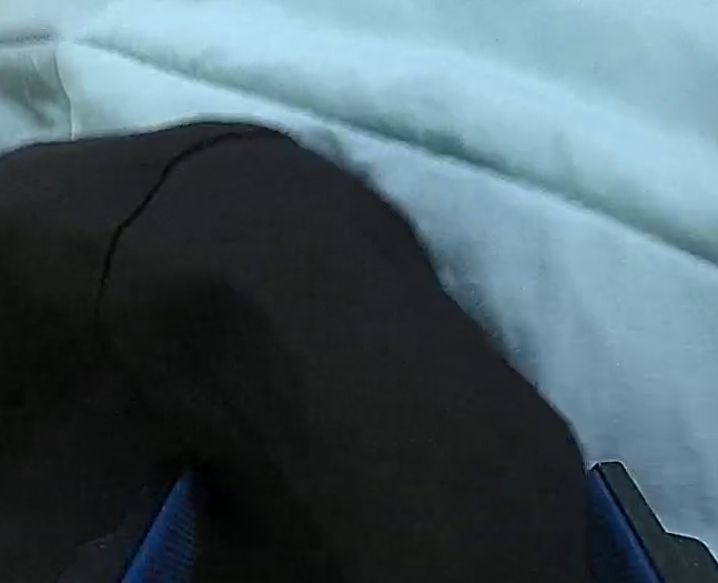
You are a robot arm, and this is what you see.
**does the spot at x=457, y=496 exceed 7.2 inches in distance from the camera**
no

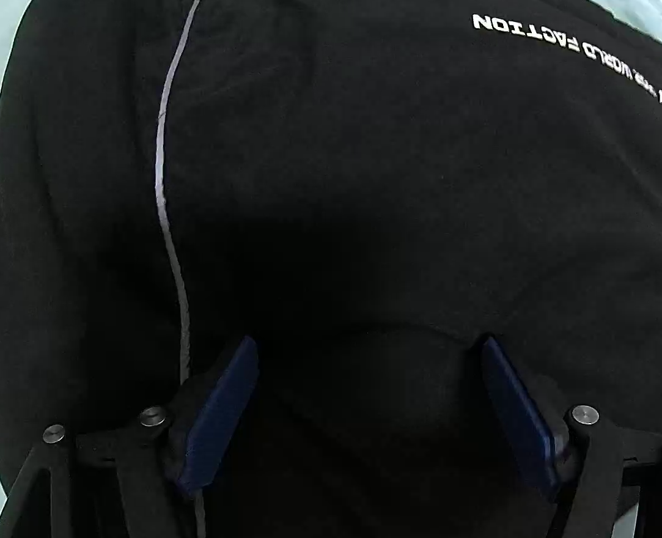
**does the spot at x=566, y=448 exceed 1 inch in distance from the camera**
yes

